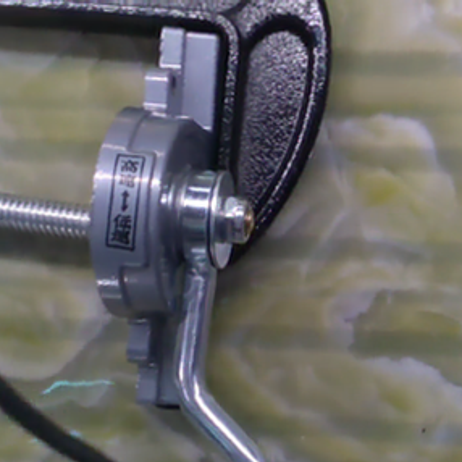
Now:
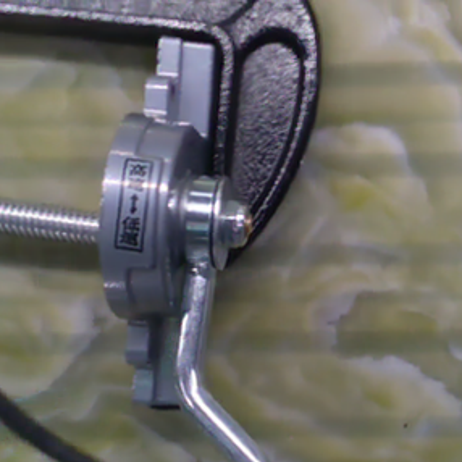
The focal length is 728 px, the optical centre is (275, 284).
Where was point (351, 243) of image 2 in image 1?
[373, 238]
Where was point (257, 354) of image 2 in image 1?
[271, 349]
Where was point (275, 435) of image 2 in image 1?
[286, 433]
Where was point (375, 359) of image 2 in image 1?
[393, 360]
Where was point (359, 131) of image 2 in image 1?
[385, 123]
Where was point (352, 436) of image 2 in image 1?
[366, 439]
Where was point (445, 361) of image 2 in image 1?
out of view
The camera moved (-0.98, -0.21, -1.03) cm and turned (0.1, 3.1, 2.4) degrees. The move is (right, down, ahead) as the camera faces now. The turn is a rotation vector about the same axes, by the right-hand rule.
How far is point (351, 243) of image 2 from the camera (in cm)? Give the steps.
Same point in image 1: (373, 238)
Lens distortion: small
Without the rotation = (373, 238) rotated by (-0.1, -3.1, -2.4) degrees = (331, 236)
Parallax in x = 331 − 351 = -20 px
Pixels from centre = 331 − 275 = 56 px
Depth = (focal length × move right − pixels from centre × move ahead) / parallax = (728 × (-0.98) − 56 × (-1.03)) / (-20) = (-713.44 − (-57.68)) / (-20) = -655.76 / (-20) = 32.8 cm
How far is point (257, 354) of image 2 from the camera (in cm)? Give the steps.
Same point in image 1: (271, 349)
Lens distortion: small
Without the rotation = (271, 349) rotated by (-0.1, -3.1, -2.4) degrees = (234, 351)
Parallax in x = 234 − 257 = -23 px
Pixels from centre = 234 − 275 = -41 px
Depth = (focal length × move right − pixels from centre × move ahead) / parallax = (728 × (-0.98) − (-41) × (-1.03)) / (-23) = (-713.44 − 42.23) / (-23) = -755.67 / (-23) = 32.9 cm
